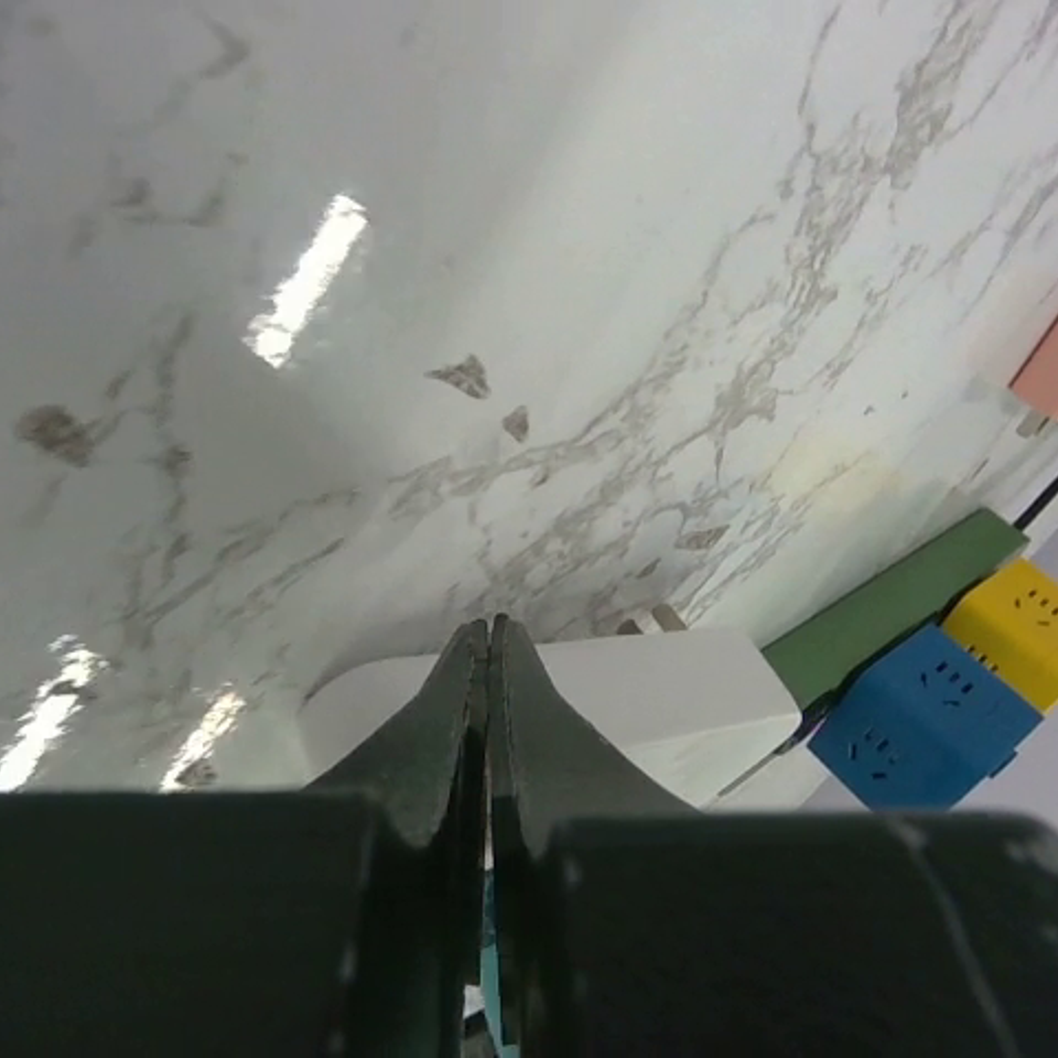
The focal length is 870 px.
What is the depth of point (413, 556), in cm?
16.4
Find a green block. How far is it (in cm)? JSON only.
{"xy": [893, 613], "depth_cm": 39.2}
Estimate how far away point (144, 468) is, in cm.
11.3
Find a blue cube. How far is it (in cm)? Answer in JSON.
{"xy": [926, 717], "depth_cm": 34.5}
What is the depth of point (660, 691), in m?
0.20
